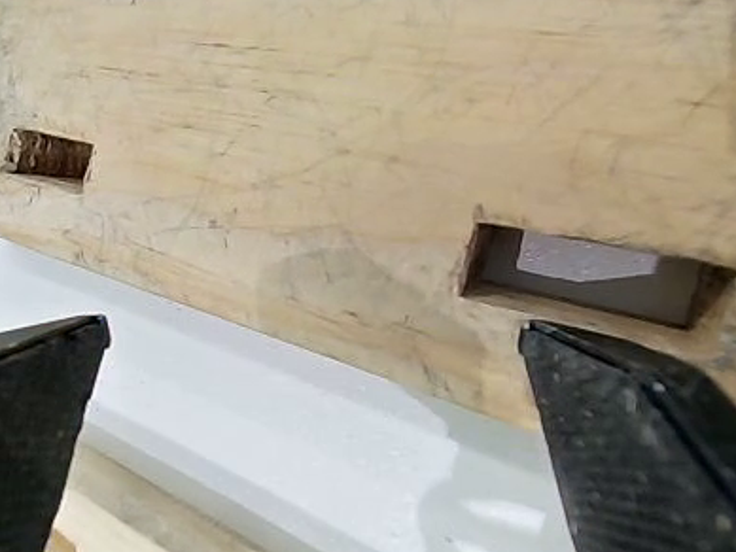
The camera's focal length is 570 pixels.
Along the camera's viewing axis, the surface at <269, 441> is 15.0 cm out.
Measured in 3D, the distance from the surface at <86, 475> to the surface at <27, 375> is 10.4 cm.
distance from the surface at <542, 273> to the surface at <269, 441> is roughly 8.4 cm
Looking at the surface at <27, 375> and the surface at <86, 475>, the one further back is the surface at <86, 475>.
